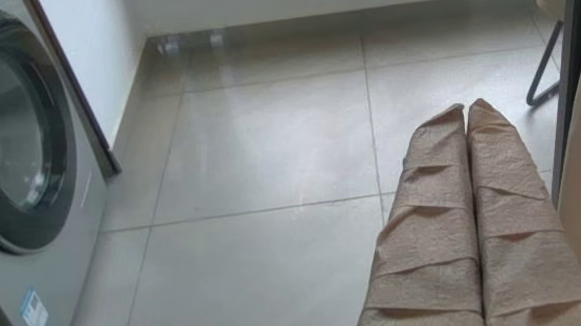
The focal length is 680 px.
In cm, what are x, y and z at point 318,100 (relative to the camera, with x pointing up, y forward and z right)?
(17.5, 192.4, 8.5)

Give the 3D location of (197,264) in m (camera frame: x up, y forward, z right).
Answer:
(-0.235, 1.603, -0.207)

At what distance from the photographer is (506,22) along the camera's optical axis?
6.534ft

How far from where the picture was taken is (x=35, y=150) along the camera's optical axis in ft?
4.806

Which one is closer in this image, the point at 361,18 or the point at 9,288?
the point at 9,288

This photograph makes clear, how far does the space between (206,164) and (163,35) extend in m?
0.584

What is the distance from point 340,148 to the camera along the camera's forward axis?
5.807ft

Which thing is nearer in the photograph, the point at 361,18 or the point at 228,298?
the point at 228,298

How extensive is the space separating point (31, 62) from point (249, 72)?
0.723 m

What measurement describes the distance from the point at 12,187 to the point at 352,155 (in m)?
0.782

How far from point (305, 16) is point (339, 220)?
2.762 feet

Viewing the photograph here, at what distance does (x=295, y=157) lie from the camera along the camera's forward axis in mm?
1787

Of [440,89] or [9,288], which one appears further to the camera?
[440,89]

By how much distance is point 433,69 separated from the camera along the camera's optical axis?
192.1 centimetres

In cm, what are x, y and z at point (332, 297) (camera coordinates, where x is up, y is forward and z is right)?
(-29.1, 145.6, 9.3)

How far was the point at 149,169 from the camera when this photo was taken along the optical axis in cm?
186.6

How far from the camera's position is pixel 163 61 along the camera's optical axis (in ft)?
7.189

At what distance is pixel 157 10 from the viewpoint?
7.084 feet

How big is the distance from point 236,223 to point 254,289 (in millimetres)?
211

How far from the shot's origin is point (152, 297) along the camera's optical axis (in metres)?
1.568

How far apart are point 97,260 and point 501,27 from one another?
1.295 metres
